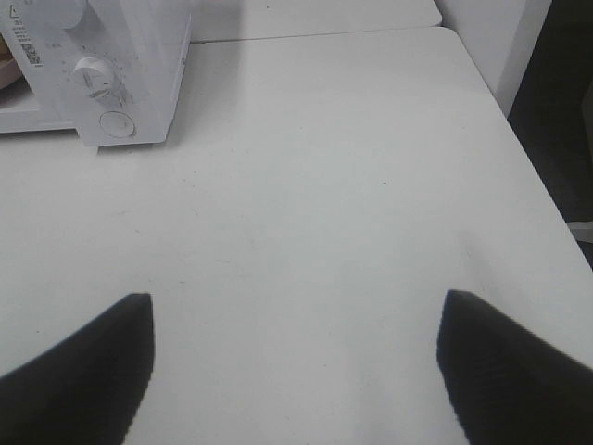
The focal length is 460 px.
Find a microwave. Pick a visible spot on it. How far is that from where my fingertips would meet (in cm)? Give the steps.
Where the fingertips would meet: pixel (297, 324), depth ≈ 12.0 cm
Microwave: pixel (121, 64), depth ≈ 45.2 cm
Forward = object depth − fingertip depth = 45.2 − 12.0 = 33.2 cm
Right of the fingertips ≈ -16.9 cm
Down from the fingertips ≈ -16.7 cm
Total distance = √(forward² + right² + down²) = √(33.2² + (-16.9)² + (-16.7)²) = 40.8 cm
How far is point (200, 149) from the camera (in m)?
0.542
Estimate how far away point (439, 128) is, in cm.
55.1
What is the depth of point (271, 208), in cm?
47.7
